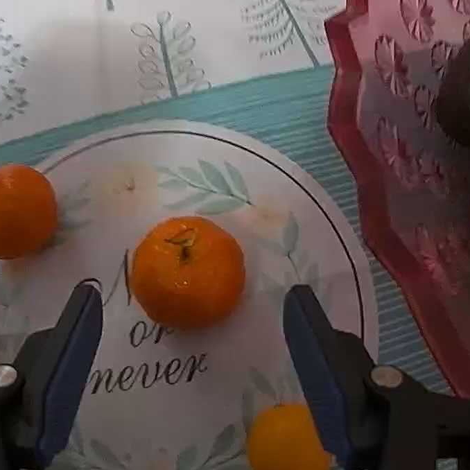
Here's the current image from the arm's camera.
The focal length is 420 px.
Based on the image, is the mandarin more than 2.6 centimetres across?
=> yes
The white plate at pixel (337, 254) is the destination. Which way should the mandarin be pushed: left or right?
=> right
